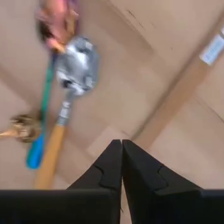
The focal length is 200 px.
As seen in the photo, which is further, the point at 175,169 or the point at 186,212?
the point at 175,169

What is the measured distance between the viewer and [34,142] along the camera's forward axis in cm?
23.4

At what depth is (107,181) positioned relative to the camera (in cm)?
6.2

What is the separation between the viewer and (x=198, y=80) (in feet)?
0.718

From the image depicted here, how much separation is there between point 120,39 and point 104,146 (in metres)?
0.121

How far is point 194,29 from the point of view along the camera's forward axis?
0.209m

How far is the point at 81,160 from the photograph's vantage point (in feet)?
0.795

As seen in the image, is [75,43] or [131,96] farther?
[131,96]

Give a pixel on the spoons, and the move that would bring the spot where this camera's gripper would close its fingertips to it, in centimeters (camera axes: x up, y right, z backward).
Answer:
[70, 71], offset (6.0, -4.9, -9.4)

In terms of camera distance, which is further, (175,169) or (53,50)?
(175,169)

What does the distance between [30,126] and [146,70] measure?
141mm

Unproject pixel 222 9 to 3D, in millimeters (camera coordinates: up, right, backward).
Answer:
(102, 110, -205)

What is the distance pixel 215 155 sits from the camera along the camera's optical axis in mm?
238

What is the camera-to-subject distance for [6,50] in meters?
0.215

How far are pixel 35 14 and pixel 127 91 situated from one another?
4.93 inches

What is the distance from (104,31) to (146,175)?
17.9 centimetres

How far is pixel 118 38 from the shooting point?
8.33 inches

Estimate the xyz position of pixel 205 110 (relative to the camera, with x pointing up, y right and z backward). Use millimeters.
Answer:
(2, 103, -227)
